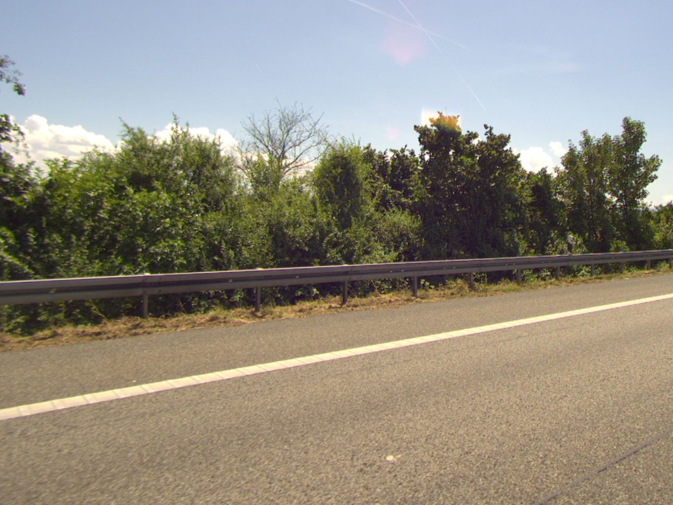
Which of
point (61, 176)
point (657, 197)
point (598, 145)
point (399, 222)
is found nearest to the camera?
point (61, 176)

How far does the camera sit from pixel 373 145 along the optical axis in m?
18.1

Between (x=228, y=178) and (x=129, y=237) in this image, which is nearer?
(x=129, y=237)

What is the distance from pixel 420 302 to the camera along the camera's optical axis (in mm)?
11088

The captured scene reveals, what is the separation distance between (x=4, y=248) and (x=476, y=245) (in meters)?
13.3

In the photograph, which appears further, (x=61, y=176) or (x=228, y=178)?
(x=228, y=178)

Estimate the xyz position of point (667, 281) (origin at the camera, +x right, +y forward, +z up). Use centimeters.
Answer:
(911, 1488, -77)

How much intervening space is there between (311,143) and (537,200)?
9.70m

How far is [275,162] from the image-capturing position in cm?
1553

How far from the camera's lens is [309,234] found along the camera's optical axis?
13609mm

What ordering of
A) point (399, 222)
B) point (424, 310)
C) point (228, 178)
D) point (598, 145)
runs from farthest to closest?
1. point (598, 145)
2. point (399, 222)
3. point (228, 178)
4. point (424, 310)

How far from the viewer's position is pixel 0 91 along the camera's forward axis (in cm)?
1080

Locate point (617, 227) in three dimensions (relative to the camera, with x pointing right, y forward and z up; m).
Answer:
(12.13, 23.36, 1.00)

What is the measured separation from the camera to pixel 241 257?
12.4m

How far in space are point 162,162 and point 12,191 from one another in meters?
3.06

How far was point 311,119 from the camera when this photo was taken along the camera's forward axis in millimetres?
16130

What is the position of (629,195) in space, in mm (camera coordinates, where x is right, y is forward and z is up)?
(13891, 25580, 2566)

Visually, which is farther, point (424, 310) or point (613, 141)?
point (613, 141)

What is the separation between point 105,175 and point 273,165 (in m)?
4.75

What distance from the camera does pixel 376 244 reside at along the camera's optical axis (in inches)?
604

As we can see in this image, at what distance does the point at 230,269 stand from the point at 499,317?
5.58 meters

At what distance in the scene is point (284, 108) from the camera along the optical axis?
16029mm

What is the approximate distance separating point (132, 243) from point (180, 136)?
2.95m
